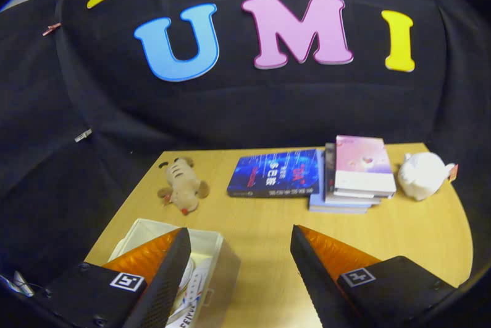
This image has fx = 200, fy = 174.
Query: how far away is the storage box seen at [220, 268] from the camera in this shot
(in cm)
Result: Its depth is about 28.4 cm.
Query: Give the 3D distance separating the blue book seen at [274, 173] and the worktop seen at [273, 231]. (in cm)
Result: Roughly 19.2 cm in a straight line.
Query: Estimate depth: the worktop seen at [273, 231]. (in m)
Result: Looks like 0.466 m.
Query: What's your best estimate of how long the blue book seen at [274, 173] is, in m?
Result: Looks like 0.263 m.
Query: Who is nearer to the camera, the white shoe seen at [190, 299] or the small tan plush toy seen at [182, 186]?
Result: Should be the white shoe.
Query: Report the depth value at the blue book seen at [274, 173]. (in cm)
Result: It's 58.0 cm away.
